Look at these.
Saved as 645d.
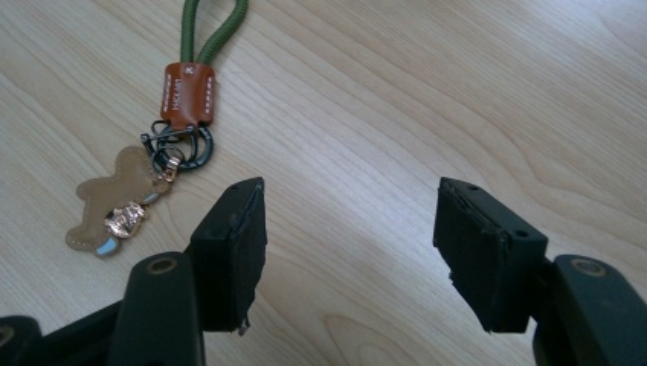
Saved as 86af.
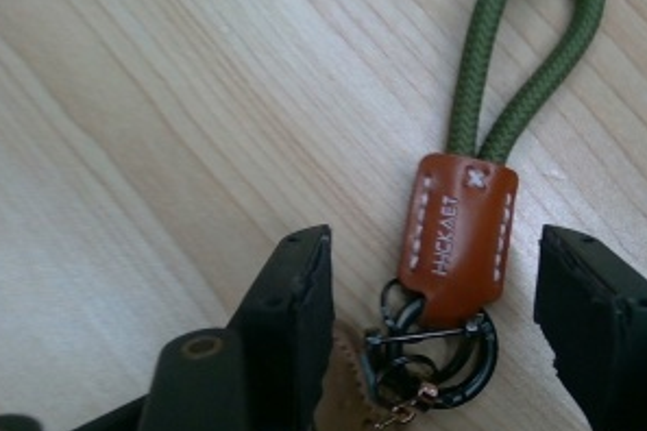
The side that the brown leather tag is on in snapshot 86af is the right.
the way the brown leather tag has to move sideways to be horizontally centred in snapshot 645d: right.
